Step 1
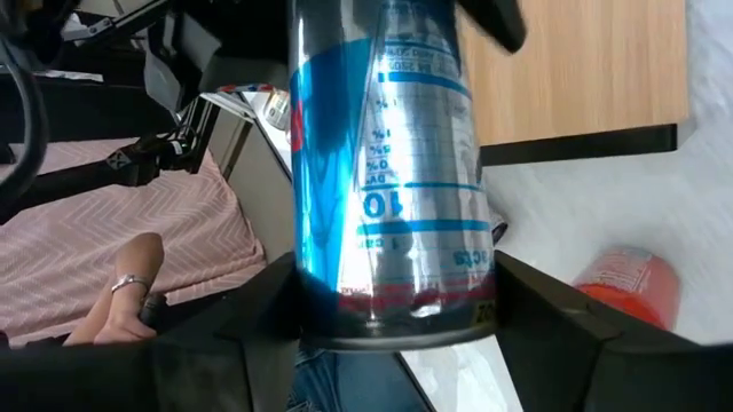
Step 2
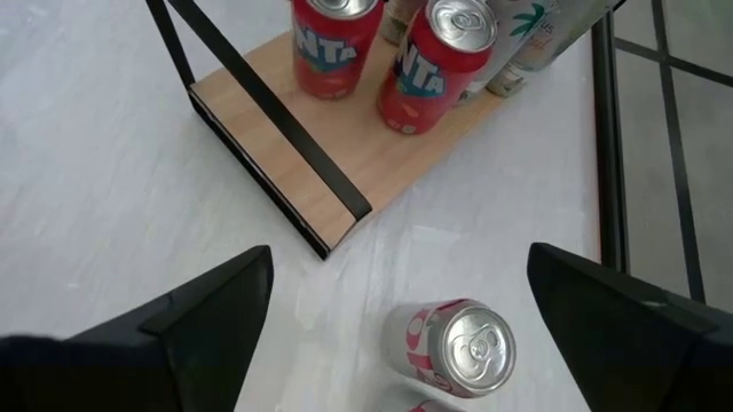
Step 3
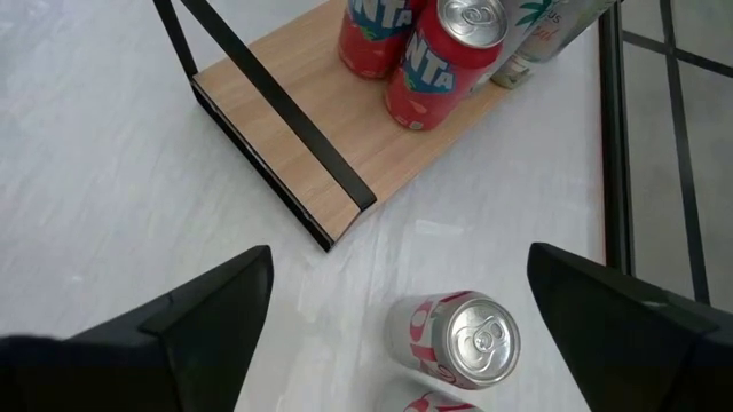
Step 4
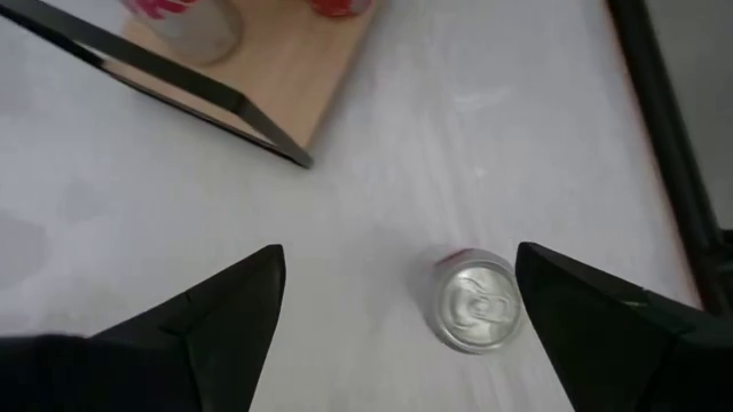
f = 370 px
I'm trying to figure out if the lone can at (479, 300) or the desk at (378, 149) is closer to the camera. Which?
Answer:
lone can
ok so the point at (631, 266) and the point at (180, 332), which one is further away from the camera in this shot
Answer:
point at (631, 266)
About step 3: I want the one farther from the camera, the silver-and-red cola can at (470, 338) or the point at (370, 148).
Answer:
point at (370, 148)
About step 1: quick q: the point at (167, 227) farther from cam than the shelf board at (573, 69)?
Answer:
Yes
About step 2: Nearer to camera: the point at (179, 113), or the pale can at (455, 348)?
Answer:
pale can at (455, 348)
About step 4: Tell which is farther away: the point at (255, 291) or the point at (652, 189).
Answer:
point at (652, 189)
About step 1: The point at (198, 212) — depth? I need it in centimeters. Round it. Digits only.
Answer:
265
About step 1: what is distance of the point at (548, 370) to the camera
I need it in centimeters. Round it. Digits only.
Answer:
7
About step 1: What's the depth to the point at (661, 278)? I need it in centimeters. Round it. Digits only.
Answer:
25
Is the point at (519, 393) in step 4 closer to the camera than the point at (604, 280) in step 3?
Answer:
No
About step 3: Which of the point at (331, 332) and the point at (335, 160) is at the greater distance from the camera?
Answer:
point at (331, 332)
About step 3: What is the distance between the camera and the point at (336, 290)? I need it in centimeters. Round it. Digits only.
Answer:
35
